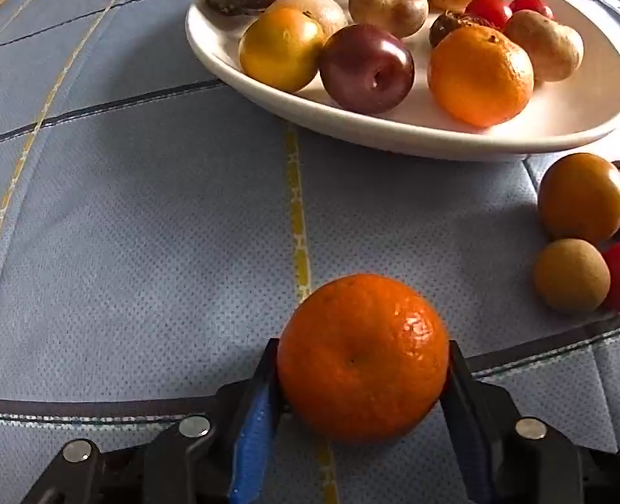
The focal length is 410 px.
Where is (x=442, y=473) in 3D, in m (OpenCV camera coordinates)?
(0.039, 0.069, 0.106)

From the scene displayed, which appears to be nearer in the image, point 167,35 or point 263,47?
point 263,47

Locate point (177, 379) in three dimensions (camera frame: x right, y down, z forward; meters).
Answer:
(-0.045, 0.042, 0.126)

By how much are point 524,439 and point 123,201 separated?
0.171 m

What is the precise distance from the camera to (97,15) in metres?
0.280

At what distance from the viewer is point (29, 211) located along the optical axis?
166mm

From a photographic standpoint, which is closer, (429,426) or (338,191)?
(429,426)

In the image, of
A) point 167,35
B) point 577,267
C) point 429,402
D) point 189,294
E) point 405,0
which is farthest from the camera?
point 167,35

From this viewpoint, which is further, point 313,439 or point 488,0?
point 488,0

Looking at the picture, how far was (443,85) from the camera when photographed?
0.150 metres

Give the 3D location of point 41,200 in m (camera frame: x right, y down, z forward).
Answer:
(-0.136, -0.025, 0.169)

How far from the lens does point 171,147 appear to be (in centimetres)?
18.0

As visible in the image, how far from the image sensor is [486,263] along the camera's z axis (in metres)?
0.142

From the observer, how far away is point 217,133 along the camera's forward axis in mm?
183

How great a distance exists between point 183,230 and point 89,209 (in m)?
0.052

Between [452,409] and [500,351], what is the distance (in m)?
0.042

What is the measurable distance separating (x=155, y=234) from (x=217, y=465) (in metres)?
0.106

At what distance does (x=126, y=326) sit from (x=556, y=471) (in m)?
0.138

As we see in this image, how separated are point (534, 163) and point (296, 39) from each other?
4.82 inches

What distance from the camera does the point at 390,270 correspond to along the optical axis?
143 mm

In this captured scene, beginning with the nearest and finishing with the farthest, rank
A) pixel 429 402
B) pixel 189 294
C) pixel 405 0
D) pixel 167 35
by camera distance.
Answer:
1. pixel 429 402
2. pixel 189 294
3. pixel 405 0
4. pixel 167 35

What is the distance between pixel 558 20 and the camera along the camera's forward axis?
21.0 centimetres

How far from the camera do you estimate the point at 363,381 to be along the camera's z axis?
9.5 centimetres
